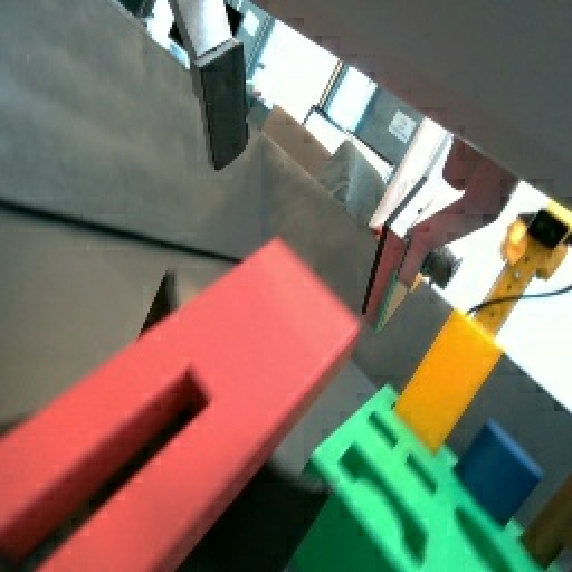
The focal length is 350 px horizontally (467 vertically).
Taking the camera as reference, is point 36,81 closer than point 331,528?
No

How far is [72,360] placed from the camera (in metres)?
0.215

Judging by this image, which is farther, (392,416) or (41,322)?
(392,416)

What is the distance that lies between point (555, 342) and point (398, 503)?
3114 mm

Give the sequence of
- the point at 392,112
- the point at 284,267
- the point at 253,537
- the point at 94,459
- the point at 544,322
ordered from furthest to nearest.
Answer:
the point at 392,112 → the point at 544,322 → the point at 284,267 → the point at 253,537 → the point at 94,459

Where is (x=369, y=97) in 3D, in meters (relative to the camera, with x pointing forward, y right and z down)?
(4.360, 1.135, -1.782)

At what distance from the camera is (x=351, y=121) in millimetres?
4382

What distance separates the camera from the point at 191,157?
0.482 meters

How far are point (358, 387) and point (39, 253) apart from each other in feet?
1.319

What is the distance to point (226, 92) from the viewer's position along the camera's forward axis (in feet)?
0.480

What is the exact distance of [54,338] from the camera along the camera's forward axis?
21.9cm

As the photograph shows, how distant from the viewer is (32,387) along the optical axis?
185mm

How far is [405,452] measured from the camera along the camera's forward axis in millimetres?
296

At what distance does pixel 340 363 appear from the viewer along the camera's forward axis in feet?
0.597

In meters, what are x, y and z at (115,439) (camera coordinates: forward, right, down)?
(0.132, -0.063, 0.044)

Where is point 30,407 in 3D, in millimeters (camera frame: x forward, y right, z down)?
(177, -128, 47)

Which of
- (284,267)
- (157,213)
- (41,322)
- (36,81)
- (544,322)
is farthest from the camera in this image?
(544,322)

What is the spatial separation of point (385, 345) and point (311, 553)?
38.6cm

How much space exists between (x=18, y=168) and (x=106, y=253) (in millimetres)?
83

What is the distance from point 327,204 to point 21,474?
1.839ft

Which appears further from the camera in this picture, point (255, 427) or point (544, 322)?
point (544, 322)

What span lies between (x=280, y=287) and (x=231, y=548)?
9.8cm

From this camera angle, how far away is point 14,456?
120 millimetres
